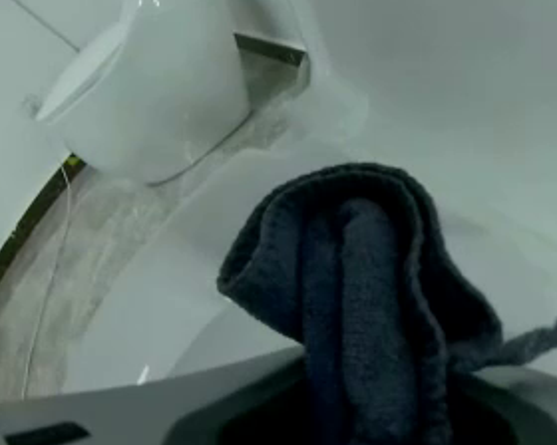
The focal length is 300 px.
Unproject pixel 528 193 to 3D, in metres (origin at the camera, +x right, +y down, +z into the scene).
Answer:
(0.145, -0.015, 0.135)

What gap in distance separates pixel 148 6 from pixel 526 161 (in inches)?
33.87

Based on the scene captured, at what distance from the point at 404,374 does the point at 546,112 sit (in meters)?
0.144

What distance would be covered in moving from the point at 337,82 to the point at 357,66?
2.7 cm

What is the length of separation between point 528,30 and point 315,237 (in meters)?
0.135

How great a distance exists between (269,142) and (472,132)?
2.671 ft

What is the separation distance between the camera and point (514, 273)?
0.122m

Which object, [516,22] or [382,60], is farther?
[382,60]

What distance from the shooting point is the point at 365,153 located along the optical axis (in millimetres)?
193

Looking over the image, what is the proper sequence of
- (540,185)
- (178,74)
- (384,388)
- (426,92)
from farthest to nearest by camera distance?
1. (178,74)
2. (426,92)
3. (540,185)
4. (384,388)

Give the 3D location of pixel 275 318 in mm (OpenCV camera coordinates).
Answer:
(-2, 31, 97)

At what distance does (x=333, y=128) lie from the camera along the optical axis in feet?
0.698

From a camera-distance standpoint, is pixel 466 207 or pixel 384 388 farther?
pixel 466 207

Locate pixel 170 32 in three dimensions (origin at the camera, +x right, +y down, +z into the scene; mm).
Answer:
(-302, -472, 706)

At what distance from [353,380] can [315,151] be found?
0.162 meters

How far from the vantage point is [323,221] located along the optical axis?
98mm

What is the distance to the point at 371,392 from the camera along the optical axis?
2.70 inches

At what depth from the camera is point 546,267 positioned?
11.3 cm

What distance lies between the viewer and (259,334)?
0.258 metres

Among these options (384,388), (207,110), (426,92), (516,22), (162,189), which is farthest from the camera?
(162,189)

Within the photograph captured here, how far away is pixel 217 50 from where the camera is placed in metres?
0.809

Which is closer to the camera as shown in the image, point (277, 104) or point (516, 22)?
point (516, 22)

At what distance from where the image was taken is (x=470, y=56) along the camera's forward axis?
0.404ft
